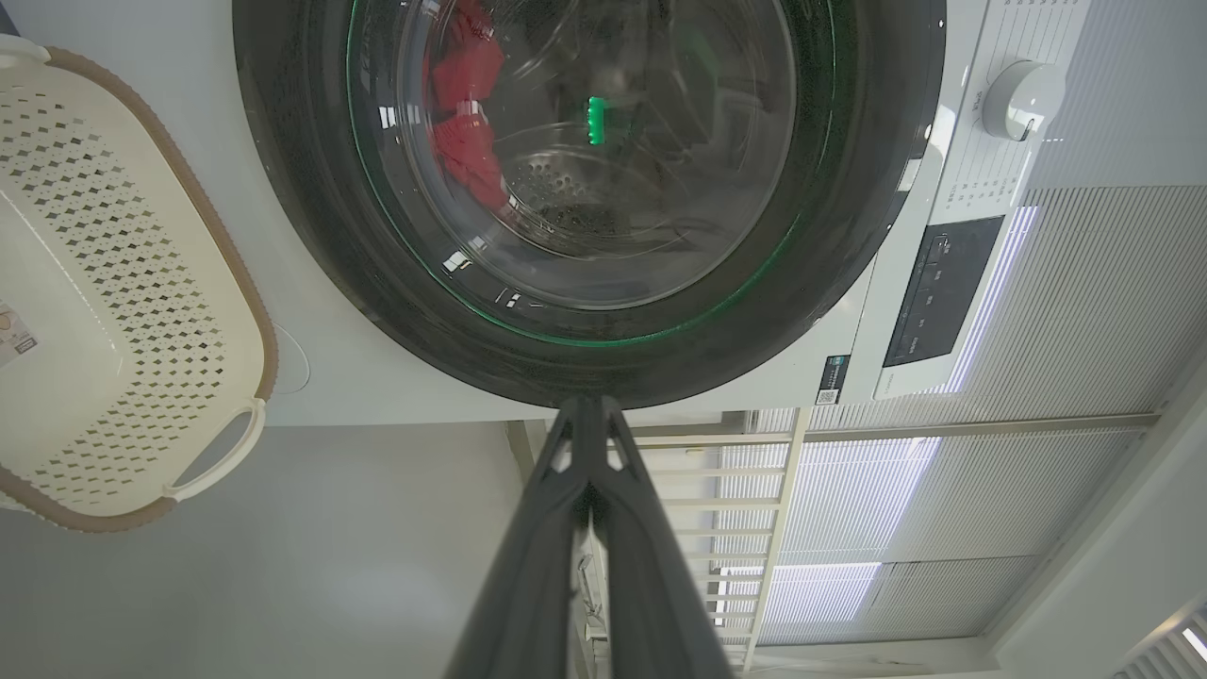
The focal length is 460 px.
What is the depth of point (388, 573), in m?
0.918
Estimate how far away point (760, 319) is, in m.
0.401
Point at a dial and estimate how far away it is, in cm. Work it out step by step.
Location: (1023, 98)
Endpoints: (1004, 139), (1039, 63)
Size in pixels = √((1039 − 1004)² + (139 − 63)²) = 84 px
Physical size ≈ 5.9 cm
Distance = focal length × physical size ÷ size in pixels = 460 × 5.9 ÷ 84 = 32.3 cm
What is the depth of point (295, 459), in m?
0.651
